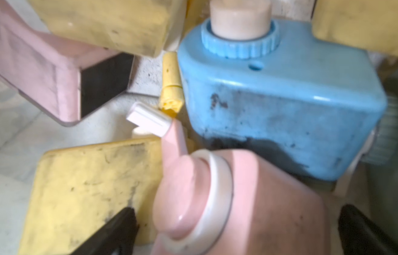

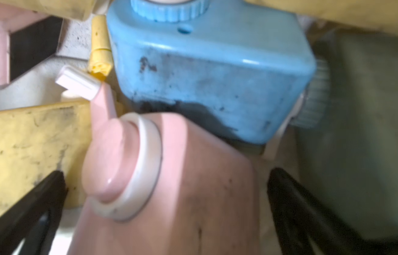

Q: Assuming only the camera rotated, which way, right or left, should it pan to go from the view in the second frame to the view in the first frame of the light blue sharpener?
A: left
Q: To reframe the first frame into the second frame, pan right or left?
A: right
